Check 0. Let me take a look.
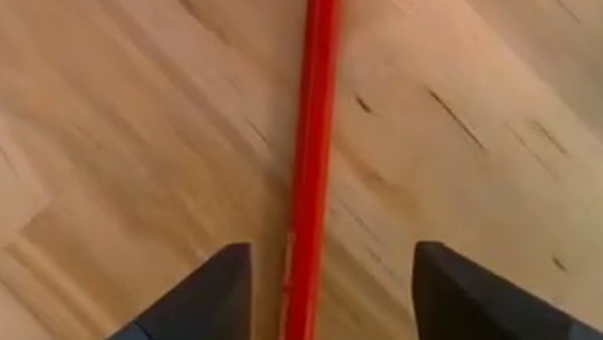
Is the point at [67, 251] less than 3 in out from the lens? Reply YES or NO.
NO.

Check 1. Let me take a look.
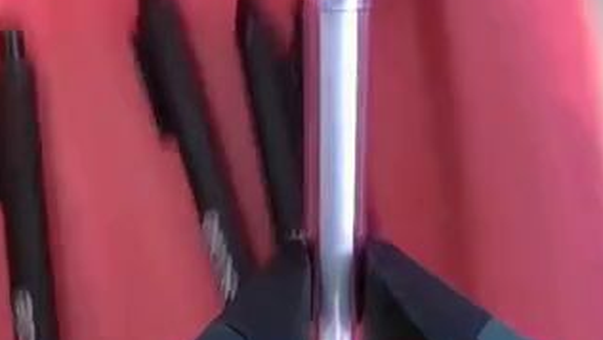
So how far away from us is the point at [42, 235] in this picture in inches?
Roughly 6.0 in.

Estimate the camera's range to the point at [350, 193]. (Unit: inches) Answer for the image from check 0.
Roughly 5.5 in.

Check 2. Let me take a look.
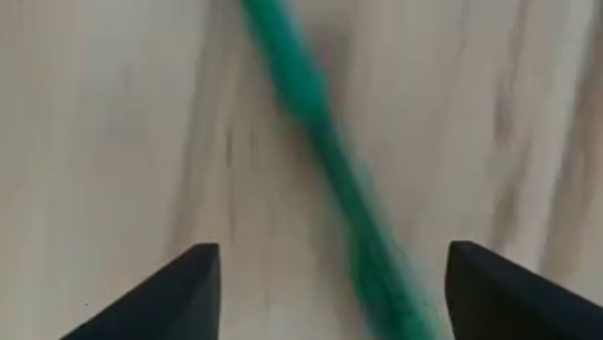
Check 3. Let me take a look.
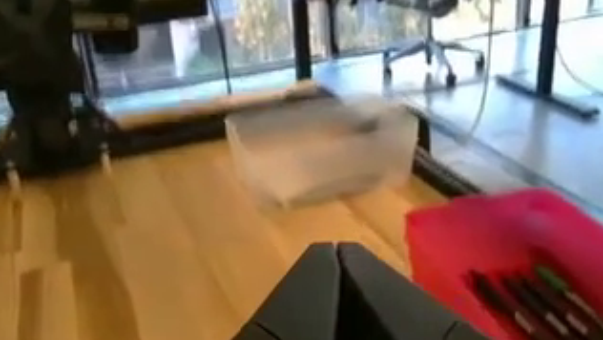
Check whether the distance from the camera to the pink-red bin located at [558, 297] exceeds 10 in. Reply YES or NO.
YES.

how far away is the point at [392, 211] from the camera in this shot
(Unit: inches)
Roughly 24.2 in.

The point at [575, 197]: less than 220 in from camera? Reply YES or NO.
YES.

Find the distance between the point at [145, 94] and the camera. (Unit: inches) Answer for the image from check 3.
Roughly 147.0 in.

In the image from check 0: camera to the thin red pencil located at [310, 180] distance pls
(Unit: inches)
Roughly 5.4 in.

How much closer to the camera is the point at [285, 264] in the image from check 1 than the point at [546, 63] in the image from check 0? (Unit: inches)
1.9 in.

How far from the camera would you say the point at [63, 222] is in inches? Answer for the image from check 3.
Roughly 24.7 in.

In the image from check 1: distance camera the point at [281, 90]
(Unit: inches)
Roughly 6.1 in.

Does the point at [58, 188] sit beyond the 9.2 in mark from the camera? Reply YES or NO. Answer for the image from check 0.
NO.

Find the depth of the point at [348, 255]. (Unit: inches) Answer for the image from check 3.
Roughly 3.9 in.

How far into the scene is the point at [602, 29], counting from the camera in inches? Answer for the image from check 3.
Roughly 181.1 in.

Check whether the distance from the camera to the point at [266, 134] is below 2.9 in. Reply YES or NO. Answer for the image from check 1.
NO.

